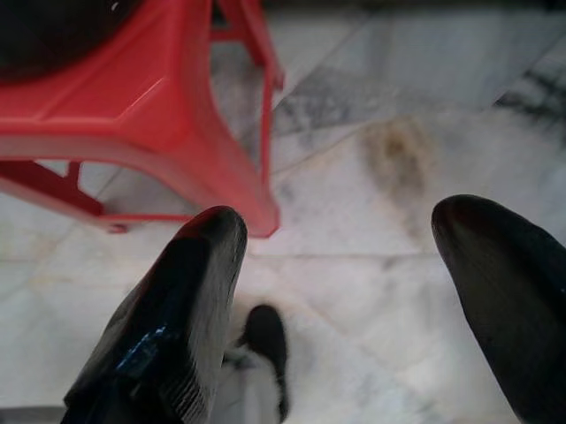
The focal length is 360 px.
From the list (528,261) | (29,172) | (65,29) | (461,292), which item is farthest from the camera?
(29,172)

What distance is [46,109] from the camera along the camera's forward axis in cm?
21.4

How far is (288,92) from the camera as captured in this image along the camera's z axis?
0.690 meters

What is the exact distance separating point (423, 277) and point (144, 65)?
1.861ft

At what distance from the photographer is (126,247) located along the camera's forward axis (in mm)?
669

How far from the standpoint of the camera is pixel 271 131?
26.75 inches

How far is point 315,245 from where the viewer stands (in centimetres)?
64.5

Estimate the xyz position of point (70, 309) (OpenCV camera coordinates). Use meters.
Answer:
(-0.393, 0.185, 0.662)

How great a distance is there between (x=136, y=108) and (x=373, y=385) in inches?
23.04

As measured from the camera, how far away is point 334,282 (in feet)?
2.082

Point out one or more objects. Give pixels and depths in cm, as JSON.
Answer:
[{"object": "stool", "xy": [124, 115], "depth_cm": 21.7}]

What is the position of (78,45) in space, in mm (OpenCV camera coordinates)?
(-116, -93, 202)

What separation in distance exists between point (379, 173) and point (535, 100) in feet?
1.175

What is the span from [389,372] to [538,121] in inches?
21.70

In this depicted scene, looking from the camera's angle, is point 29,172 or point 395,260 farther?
point 395,260

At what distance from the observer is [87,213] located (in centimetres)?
52.1

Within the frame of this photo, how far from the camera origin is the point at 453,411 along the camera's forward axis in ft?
1.959

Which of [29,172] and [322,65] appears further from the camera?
[322,65]
